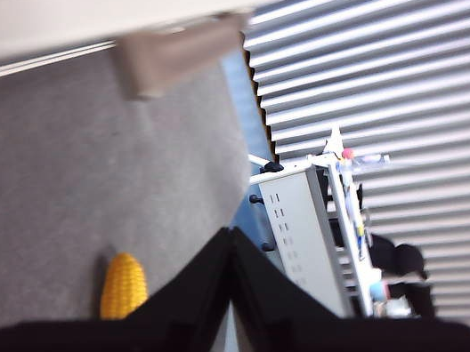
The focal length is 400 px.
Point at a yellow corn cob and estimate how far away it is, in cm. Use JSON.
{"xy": [125, 293], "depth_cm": 36.9}
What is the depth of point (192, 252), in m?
0.56
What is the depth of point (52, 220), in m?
0.34
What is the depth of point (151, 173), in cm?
48.9
